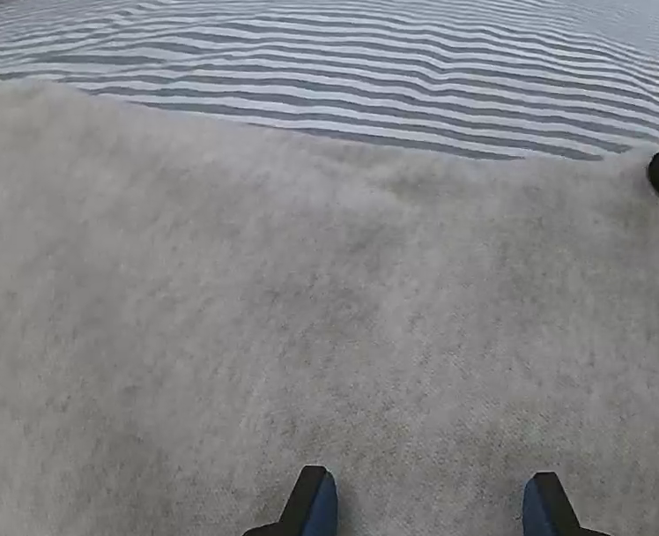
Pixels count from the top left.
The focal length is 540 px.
### Quick one: depth of pixel (358, 487)?
0.114m

### Tell me the distance from the viewpoint to pixel (591, 312).
0.149m

### What's nearer the camera in this picture, pixel (589, 383) or pixel (314, 313)?
pixel (589, 383)

### What depth would a depth sensor at the camera report for pixel (642, 471)?
0.110m

